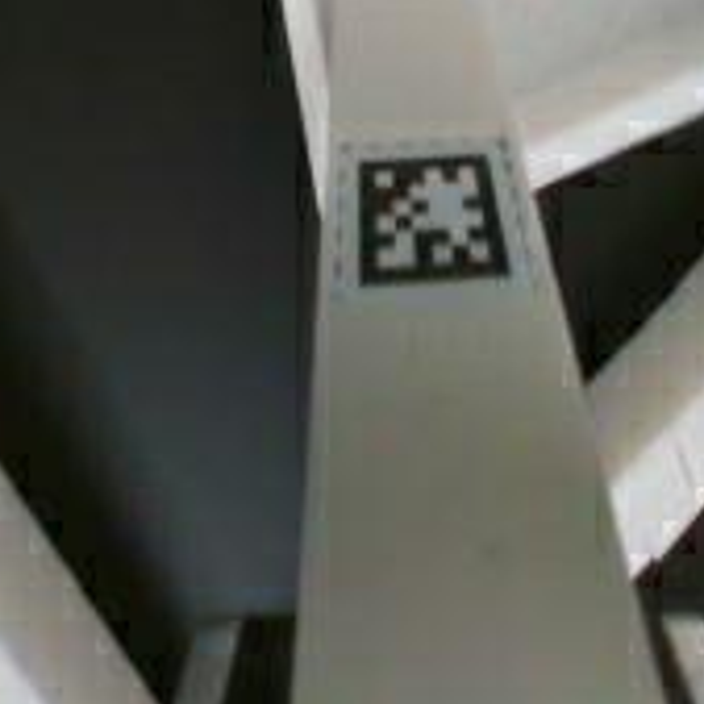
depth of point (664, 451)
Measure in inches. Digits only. 7.3
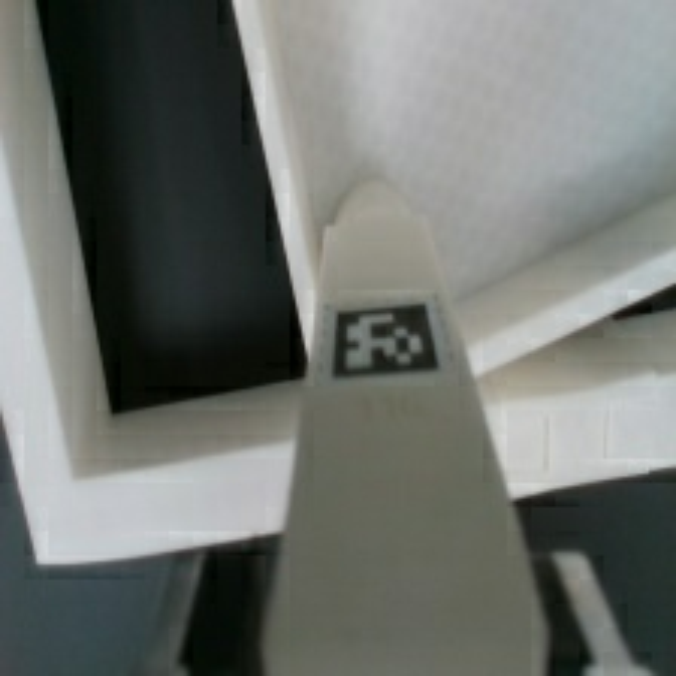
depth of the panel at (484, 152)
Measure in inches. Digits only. 6.7
